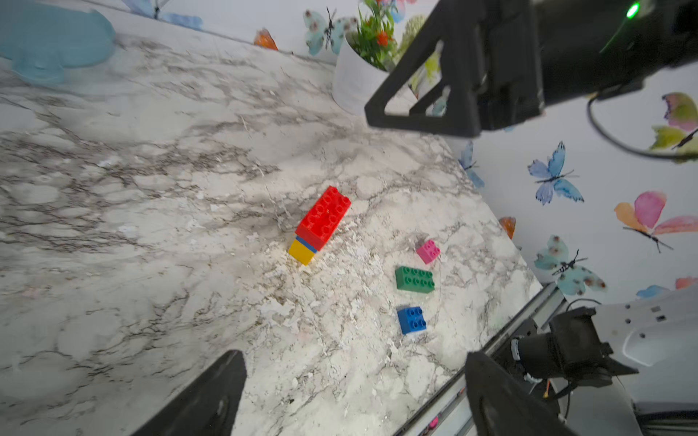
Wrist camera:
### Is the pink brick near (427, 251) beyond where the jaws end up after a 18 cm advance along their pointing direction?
yes

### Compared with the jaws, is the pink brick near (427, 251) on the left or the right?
right

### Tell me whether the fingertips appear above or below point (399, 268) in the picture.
below

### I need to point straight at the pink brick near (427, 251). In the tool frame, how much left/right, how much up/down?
right: 14.0 cm and down: 16.1 cm

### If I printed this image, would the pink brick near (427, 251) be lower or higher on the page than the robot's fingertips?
higher

